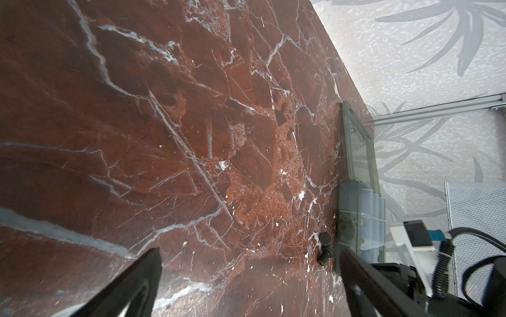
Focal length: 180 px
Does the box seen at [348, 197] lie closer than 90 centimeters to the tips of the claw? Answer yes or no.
yes
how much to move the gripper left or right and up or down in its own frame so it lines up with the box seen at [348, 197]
right 22.3 centimeters / down 17.6 centimeters
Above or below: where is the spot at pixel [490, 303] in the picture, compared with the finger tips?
below
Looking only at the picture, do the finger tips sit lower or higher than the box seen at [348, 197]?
lower
